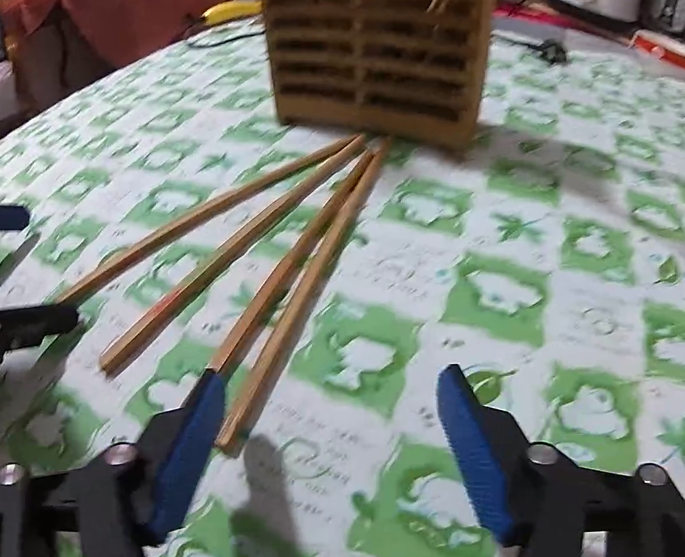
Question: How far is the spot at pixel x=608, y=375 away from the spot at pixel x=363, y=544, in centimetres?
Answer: 11

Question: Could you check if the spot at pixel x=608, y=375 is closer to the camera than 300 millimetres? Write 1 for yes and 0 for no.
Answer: 1

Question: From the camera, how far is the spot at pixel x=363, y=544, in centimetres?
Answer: 10

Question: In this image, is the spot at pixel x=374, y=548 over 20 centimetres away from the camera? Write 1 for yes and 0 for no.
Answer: 0

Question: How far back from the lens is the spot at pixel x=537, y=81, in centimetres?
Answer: 34

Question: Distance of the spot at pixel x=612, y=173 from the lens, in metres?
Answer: 0.22

